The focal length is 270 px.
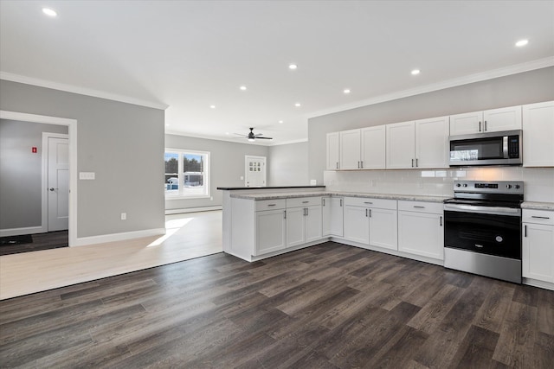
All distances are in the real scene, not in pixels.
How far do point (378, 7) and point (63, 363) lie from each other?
11.7 feet

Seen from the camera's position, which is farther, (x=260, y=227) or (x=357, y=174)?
(x=357, y=174)

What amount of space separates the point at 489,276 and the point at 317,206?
2.40m

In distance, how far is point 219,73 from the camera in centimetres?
377

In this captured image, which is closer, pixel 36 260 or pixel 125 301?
pixel 125 301

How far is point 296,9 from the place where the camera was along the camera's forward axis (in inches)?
92.4

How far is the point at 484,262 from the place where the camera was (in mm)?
3137

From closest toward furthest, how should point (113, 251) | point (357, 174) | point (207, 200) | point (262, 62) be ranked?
point (262, 62)
point (113, 251)
point (357, 174)
point (207, 200)

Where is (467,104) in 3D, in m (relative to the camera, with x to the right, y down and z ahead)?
(2.77, -1.16, 3.87)

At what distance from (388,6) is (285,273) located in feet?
9.64

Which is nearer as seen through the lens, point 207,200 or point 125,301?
point 125,301

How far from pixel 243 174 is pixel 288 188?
19.7ft

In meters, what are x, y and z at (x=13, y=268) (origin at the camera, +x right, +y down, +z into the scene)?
(-3.44, 1.10, 3.46)

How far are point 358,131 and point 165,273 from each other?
374 centimetres

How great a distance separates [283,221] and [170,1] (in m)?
2.94

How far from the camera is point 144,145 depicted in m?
5.26

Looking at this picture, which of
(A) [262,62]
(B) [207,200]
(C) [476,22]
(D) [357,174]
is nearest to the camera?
(C) [476,22]

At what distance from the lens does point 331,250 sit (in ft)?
14.1

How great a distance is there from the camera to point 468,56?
10.5 ft

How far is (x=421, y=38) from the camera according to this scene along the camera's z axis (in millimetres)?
2826

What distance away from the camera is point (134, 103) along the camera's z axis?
5.10 m

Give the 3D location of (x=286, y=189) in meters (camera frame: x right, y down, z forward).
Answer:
(0.18, 0.09, 4.72)

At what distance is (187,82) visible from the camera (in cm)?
415
